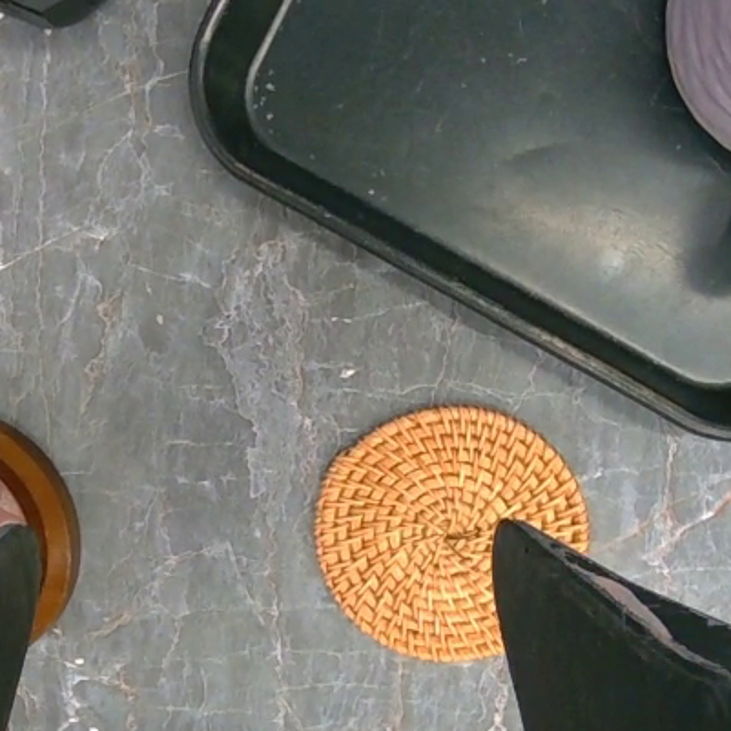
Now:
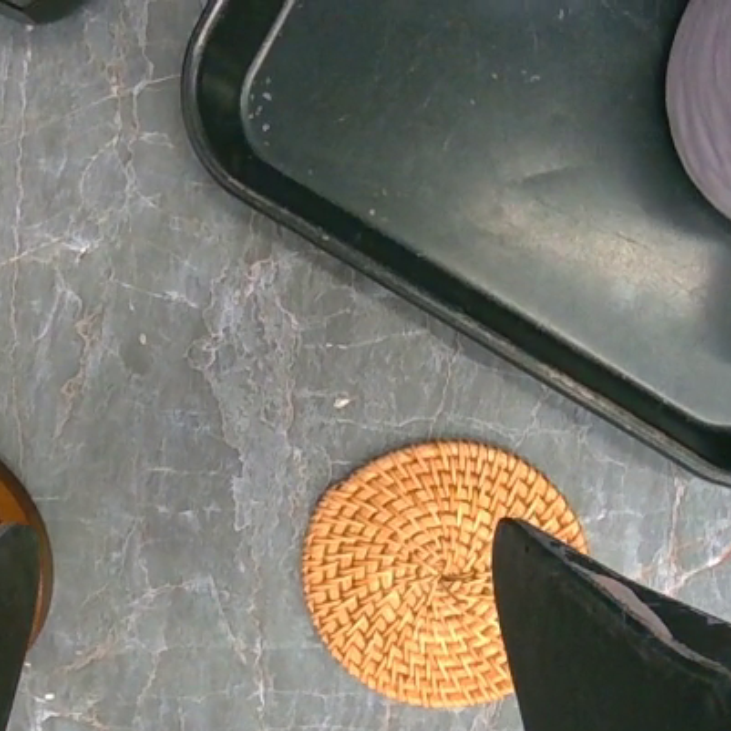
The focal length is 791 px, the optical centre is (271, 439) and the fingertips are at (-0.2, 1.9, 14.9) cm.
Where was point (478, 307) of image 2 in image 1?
[475, 278]
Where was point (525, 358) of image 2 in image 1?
[522, 325]
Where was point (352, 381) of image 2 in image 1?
[357, 353]
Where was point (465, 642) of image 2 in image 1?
[471, 598]
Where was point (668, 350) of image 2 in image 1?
[656, 313]
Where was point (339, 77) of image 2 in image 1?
[337, 67]
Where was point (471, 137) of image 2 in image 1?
[462, 119]
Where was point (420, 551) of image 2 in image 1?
[425, 511]
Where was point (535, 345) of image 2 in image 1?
[529, 312]
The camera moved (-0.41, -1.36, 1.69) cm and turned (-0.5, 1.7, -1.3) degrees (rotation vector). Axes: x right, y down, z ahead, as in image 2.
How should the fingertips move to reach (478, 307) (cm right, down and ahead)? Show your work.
In image 1: (475, 278)
Lens distortion: small
With the camera's turn undone = (475, 278) rotated by (0.5, -1.7, 1.3) degrees = (454, 276)
Shift in y = 276 - 307 = -31 px
Pixels from centre = 276 - 439 = -163 px
Depth = (focal length · move down - pixels from centre · move ahead) / shift = (791 · (-1.36) - (-163) · 1.69) / (-31) = (-1075.76 - (-275.47)) / (-31) = -800.29 / (-31) = 25.8 cm
Right of the camera = (x - centre x) · depth / focal length = (478 - 271) · 25.8 / 791 = 6.8 cm
Down from the camera = (y - centre y) · depth / focal length = (307 - 439) · 25.8 / 791 = -4.3 cm
From the fingertips = (right, down, depth) - fingertips = (6.8, -4.3, 25.8) - (-0.2, 1.9, 14.9) = (7.0, -6.2, 10.9) cm
If I closed now, would that point be between the fingertips? no
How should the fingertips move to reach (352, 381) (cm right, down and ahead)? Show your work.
In image 1: (357, 353)
Lens distortion: small
With the camera's turn undone = (357, 353) rotated by (0.5, -1.7, 1.3) degrees = (335, 348)
Shift in y = 348 - 381 = -33 px
Pixels from centre = 348 - 439 = -91 px
Depth = (focal length · move down - pixels from centre · move ahead) / shift = (791 · (-1.36) - (-91) · 1.69) / (-33) = (-1075.76 - (-153.79)) / (-33) = -921.97 / (-33) = 27.9 cm
Right of the camera = (x - centre x) · depth / focal length = (352 - 271) · 27.9 / 791 = 2.9 cm
Down from the camera = (y - centre y) · depth / focal length = (381 - 439) · 27.9 / 791 = -2.0 cm
From the fingertips = (right, down, depth) - fingertips = (2.9, -2.0, 27.9) - (-0.2, 1.9, 14.9) = (3.1, -3.9, 13.0) cm
If I closed now, would that point be between the fingertips? no
